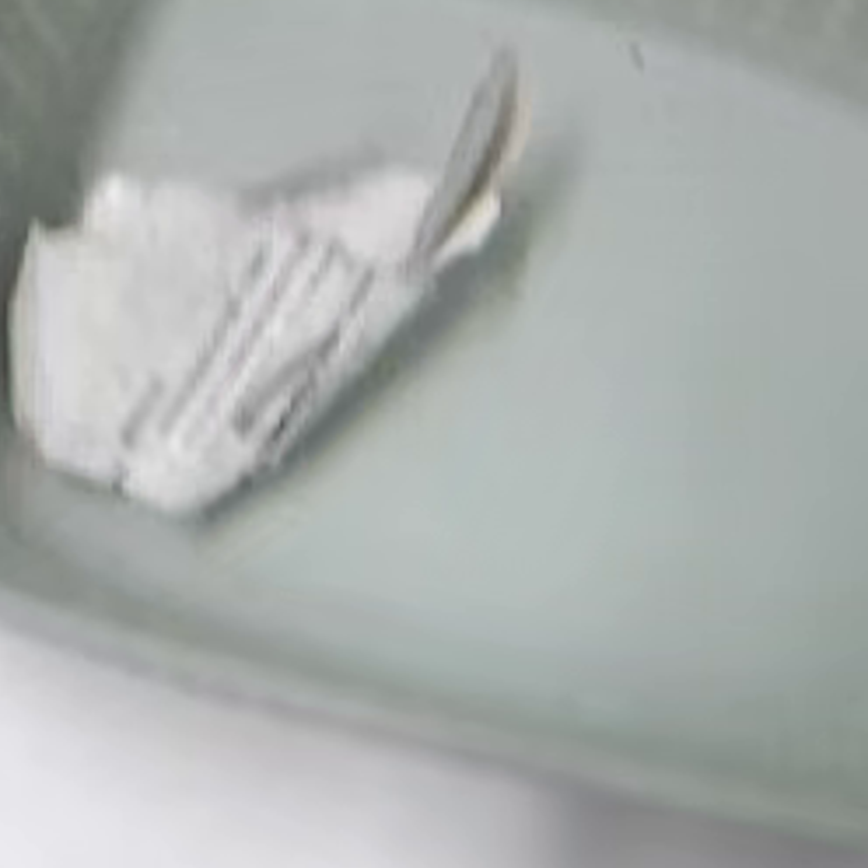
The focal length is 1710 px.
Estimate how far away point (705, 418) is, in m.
0.287
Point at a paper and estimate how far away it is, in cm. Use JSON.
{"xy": [239, 299], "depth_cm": 26.7}
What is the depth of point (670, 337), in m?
0.287
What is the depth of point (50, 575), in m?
0.261
